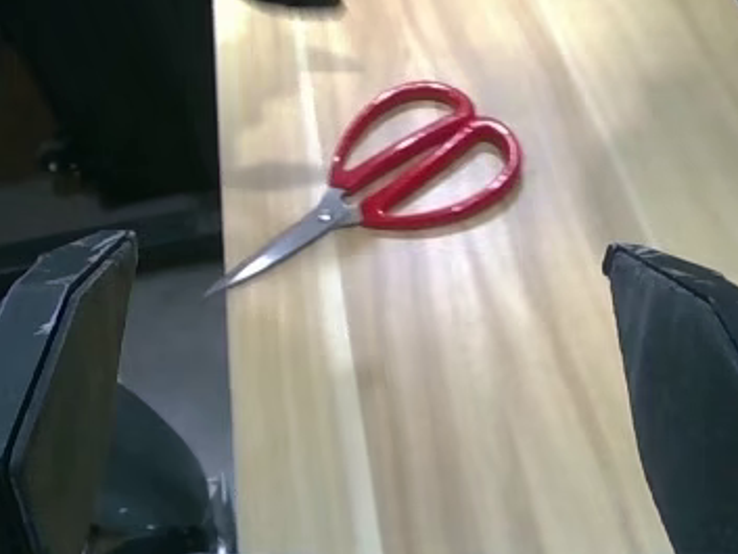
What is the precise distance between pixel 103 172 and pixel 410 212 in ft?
2.738

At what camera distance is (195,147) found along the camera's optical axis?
1.113 meters

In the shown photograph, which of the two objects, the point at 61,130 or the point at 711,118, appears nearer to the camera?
the point at 711,118

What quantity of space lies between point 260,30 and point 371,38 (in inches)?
2.71

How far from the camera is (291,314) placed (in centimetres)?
36.8

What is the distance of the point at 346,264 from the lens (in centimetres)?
38.2

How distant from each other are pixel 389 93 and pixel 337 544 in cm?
23.4

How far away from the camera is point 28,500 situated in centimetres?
7.8

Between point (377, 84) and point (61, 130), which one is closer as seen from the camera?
point (377, 84)

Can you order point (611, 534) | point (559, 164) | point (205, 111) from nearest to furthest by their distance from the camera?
point (611, 534)
point (559, 164)
point (205, 111)

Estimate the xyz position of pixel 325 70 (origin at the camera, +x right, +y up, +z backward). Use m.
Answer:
(-0.025, 0.116, -0.460)

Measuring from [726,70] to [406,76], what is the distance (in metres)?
0.162

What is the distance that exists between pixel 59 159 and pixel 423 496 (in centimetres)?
93.8

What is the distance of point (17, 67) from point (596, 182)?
4.299ft

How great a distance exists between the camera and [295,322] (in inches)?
14.40

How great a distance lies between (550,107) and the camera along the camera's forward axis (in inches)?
16.67

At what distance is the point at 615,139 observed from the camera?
407 mm

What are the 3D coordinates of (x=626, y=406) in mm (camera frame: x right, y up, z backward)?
(97, -49, -327)

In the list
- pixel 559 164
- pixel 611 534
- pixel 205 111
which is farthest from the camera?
pixel 205 111

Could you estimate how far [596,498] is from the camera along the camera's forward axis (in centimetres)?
30.7

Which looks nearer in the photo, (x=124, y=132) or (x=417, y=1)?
(x=417, y=1)

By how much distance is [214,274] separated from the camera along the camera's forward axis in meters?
1.123

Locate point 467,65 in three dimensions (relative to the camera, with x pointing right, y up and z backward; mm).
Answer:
(52, 114, -449)
